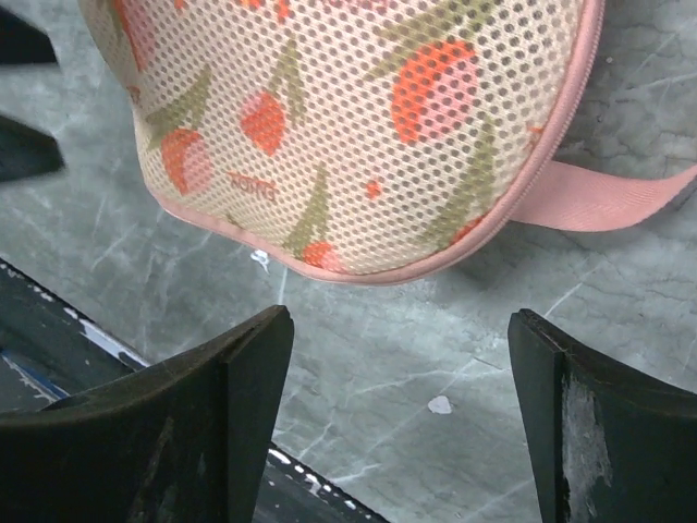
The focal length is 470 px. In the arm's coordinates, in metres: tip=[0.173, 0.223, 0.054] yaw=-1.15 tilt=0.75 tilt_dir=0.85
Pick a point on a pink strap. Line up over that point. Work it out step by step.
Pink strap: pixel (584, 201)
Going straight down, the gripper lands at: (447, 283)
Offset right in the picture: about 0.051 m
Offset up in the picture: about 0.036 m
Picture right, in the arm's axes = (cos(yaw), sin(yaw)) = (cos(-1.15), sin(-1.15)) = (0.408, -0.913)
Picture up, in the arm's axes = (-sin(yaw), cos(yaw)) = (0.913, 0.408)
Move = offset right * picture right + offset up * picture up = 0.051 * (0.408, -0.913) + 0.036 * (0.913, 0.408) = (0.054, -0.032) m
New position = tip + move = (0.173, 0.223) + (0.054, -0.032) = (0.227, 0.191) m
Distance to move = sqrt(0.054^2 + (-0.032)^2) = 0.063 m
Lined up before moving (within 0.02 m)? 0.063 >= 0.02, so no
